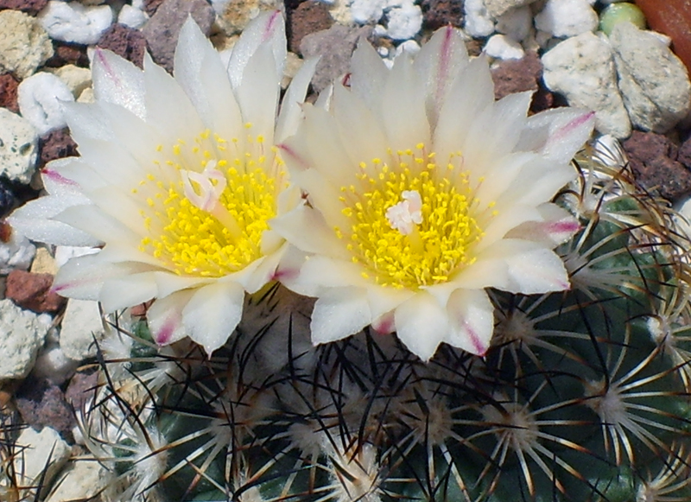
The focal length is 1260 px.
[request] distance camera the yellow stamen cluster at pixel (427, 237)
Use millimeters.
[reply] 117 millimeters
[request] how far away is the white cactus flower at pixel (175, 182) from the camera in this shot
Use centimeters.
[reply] 12 centimeters
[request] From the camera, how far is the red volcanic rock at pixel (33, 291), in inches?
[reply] 7 inches
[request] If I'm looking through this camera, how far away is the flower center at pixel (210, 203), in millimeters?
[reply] 114 millimeters
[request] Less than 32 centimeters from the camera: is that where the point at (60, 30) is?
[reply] Yes
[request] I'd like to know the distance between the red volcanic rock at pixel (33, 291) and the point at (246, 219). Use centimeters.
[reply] 6 centimeters
